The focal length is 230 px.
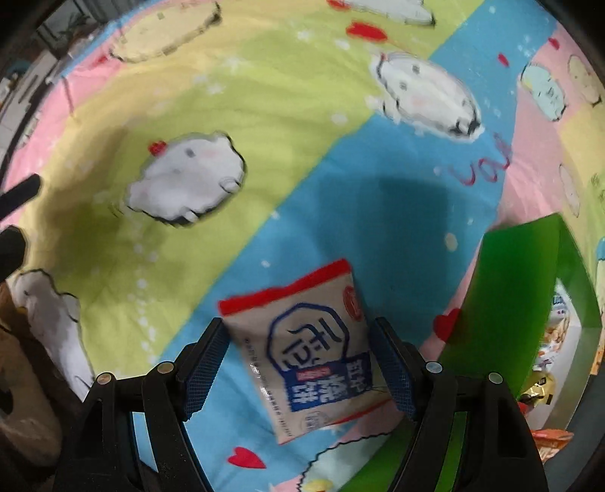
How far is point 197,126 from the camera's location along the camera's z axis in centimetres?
11.7

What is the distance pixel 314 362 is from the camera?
103mm

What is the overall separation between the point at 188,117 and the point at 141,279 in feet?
0.342

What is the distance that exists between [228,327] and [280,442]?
7.4 cm

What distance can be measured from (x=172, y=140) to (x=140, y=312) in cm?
10.5

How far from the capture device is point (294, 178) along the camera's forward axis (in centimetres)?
11.7

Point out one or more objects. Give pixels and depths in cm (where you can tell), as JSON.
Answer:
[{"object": "white snack packet", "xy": [306, 352], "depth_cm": 10.4}, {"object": "green box", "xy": [510, 302]}, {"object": "striped cartoon bedsheet", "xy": [264, 94], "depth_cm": 11.9}]

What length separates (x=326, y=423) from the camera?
103mm

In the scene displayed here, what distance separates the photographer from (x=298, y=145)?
0.117m

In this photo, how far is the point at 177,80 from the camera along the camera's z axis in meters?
0.119

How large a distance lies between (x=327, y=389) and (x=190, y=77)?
22.2cm

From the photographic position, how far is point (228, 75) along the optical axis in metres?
0.120

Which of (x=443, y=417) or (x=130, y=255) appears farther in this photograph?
(x=130, y=255)

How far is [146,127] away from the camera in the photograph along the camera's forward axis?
0.116 m

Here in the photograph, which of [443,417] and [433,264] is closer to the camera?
[443,417]

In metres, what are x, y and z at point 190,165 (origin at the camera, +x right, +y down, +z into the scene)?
(-0.063, -0.054, 0.115)

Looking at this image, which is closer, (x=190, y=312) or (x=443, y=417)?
(x=443, y=417)

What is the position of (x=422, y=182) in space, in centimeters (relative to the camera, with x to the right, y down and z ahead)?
(7.2, -4.5, 11.9)
